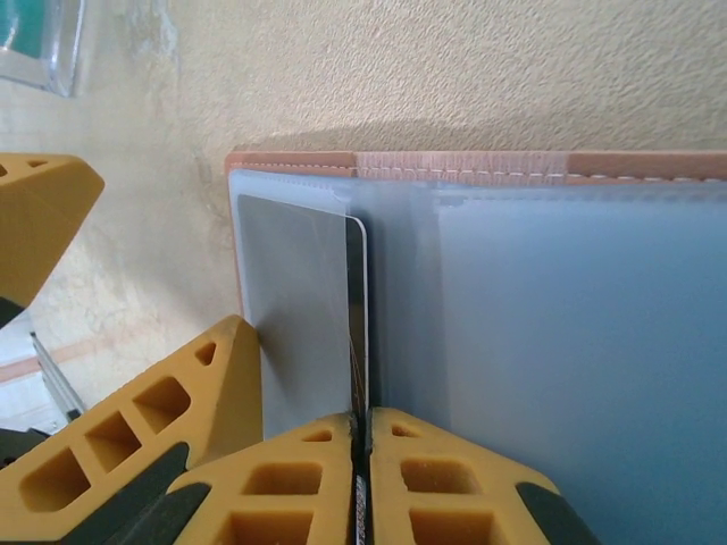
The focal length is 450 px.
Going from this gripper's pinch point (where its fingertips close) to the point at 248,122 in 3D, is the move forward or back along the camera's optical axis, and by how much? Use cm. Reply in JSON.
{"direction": "forward", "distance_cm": 3.1}

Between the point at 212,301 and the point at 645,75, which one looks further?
the point at 212,301

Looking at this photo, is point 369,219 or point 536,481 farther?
point 369,219

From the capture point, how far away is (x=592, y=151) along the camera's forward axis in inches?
2.54

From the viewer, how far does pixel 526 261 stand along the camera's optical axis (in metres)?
0.07

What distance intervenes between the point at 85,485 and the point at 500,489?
8.5 cm

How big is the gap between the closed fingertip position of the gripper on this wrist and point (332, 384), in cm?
1.8

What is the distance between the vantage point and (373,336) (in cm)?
9.9

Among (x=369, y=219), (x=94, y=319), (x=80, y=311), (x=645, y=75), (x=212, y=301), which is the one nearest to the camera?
(x=645, y=75)

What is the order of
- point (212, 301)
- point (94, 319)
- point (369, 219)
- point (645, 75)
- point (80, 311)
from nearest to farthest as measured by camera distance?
1. point (645, 75)
2. point (369, 219)
3. point (212, 301)
4. point (94, 319)
5. point (80, 311)

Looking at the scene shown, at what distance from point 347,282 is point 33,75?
0.23 metres

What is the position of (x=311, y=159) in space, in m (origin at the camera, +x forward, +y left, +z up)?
(0.109, 0.012, 0.027)

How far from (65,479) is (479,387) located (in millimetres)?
86

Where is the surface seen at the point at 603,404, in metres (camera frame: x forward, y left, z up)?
(0.067, -0.037, -0.020)

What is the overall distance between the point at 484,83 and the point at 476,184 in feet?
0.05

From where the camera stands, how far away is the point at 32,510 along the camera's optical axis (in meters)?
0.08

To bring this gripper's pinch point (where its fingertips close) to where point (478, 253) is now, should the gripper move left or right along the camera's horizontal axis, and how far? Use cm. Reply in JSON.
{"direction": "right", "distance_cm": 1.9}

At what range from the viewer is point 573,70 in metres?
0.06

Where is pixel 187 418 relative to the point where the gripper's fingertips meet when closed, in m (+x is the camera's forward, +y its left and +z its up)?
(0.002, 0.038, 0.002)

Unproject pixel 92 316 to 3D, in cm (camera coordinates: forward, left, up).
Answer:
(32.9, 19.9, -3.4)

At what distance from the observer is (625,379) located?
64 mm

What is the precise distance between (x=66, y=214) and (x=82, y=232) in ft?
0.45

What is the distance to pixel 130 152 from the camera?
194 millimetres

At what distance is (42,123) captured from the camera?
0.29 metres

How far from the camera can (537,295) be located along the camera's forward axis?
0.229ft

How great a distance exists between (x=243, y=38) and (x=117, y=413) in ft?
0.32

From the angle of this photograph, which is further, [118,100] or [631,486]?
[118,100]
